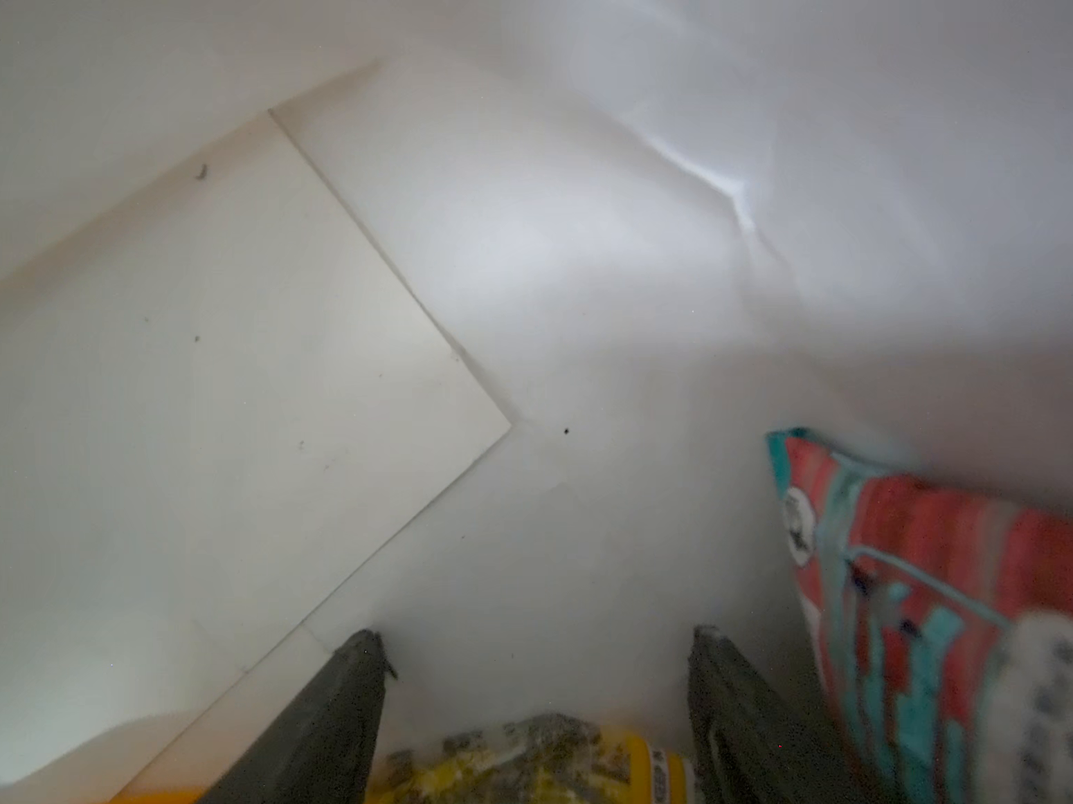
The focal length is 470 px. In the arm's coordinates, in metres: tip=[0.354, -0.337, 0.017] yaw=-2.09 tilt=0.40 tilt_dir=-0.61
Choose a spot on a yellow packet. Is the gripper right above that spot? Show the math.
Yellow packet: at (506, 777)
Going straight down, the gripper lands at: (525, 652)
Error right in the picture ≈ -0.004 m
Error up in the picture ≈ -0.017 m
Picture right, in the arm's axes = (cos(yaw), sin(yaw)) = (cos(-2.09), sin(-2.09)) = (-0.496, -0.868)
Picture up, in the arm's axes = (-sin(yaw), cos(yaw)) = (0.868, -0.496)
Move = error right * picture right + error up * picture up = -0.004 * (-0.496, -0.868) + (-0.017) * (0.868, -0.496) = (-0.013, 0.012) m
Goal = tip + move = (0.354, -0.337) + (-0.013, 0.012) = (0.341, -0.325) m
Distance to move = sqrt((-0.013)^2 + 0.012^2) = 0.018 m
Lined up (within 0.02 m)? 0.018 < 0.02, so yes
